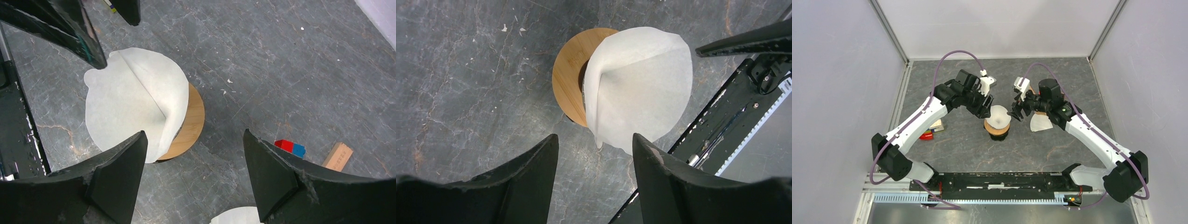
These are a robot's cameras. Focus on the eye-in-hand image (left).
If I'm looking through this camera, how far away is the pale wooden block at (337, 156) (cm)? Format: JSON
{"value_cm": 34.6}
Which is nearer to the camera, would you say: the red-and-blue block at (289, 146) or the collar at (194, 123)? Format: JSON
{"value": "collar"}
Tell me the distance from the viewpoint to the spot at pixel (266, 133). Measure in cm. Format: JSON
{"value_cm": 36.6}
Quick one: the spot at pixel (165, 201) or the spot at pixel (79, 209), which is farther out from the camera? Format: JSON
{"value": "spot at pixel (165, 201)"}
